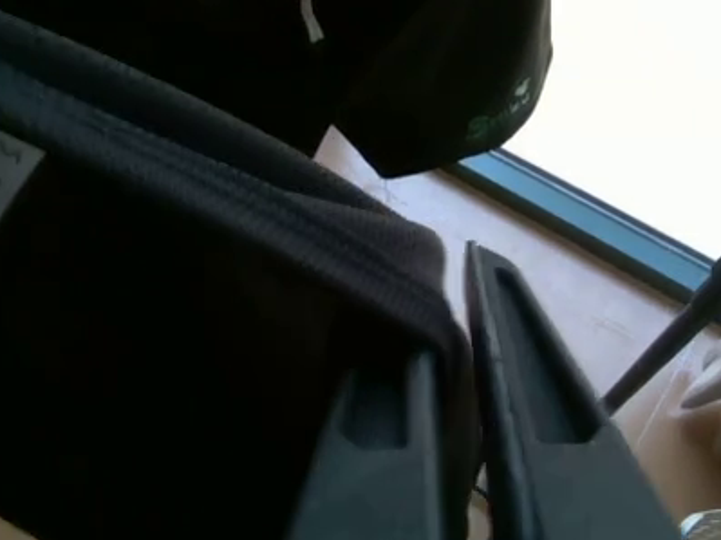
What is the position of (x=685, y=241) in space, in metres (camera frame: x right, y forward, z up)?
(0.738, 1.269, 0.066)

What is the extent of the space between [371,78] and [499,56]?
137 mm

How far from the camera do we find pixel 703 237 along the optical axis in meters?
1.25

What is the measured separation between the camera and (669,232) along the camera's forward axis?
1.28 m

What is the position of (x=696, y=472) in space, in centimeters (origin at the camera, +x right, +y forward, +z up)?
(63.7, 104.3, -38.4)

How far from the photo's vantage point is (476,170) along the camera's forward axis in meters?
1.34

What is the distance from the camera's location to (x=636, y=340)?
1156 mm

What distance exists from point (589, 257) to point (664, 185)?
0.27 meters

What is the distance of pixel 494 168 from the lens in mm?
1348

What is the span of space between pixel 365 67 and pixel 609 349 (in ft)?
2.69

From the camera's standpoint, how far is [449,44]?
1.949 feet

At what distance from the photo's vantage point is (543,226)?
129.0 cm

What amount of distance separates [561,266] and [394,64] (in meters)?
0.78

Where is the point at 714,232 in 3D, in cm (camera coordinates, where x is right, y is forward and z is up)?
(79.2, 124.5, 8.6)

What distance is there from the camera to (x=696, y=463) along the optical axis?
105.1 cm

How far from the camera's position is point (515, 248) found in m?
1.26
